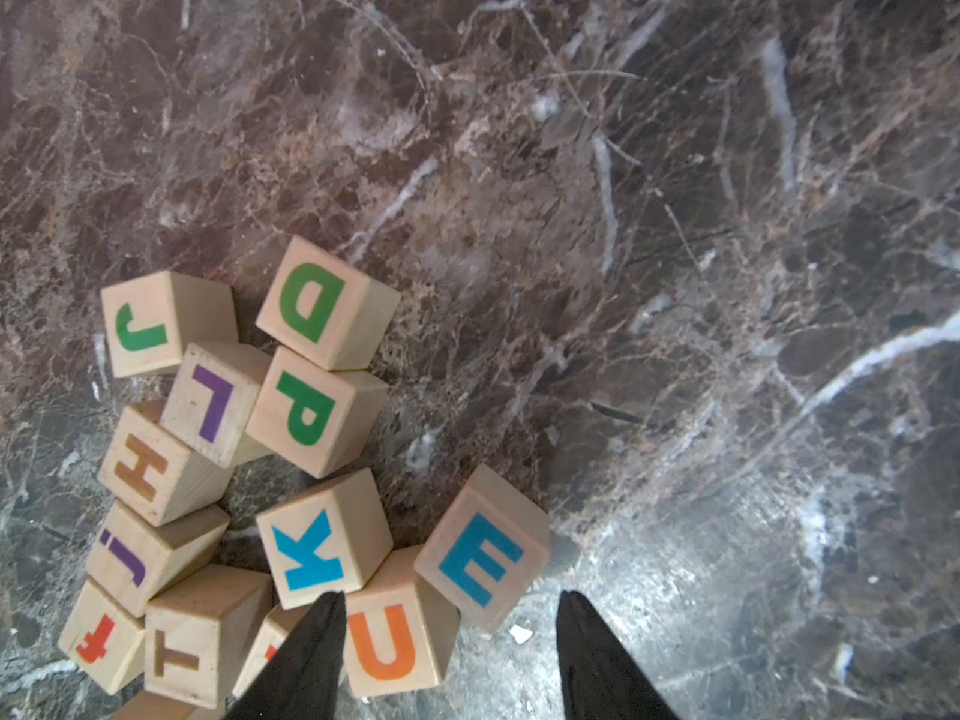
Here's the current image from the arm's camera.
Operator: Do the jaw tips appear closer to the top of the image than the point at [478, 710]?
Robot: yes
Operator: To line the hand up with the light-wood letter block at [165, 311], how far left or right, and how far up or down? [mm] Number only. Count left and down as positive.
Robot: +96, -44
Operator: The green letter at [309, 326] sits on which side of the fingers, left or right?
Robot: left
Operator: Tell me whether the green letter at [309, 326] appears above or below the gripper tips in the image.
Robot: above
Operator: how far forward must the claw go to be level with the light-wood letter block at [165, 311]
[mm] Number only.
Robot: 65
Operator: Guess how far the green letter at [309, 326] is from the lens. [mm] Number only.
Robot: 124
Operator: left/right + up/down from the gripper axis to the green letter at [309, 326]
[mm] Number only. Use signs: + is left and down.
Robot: +44, -44
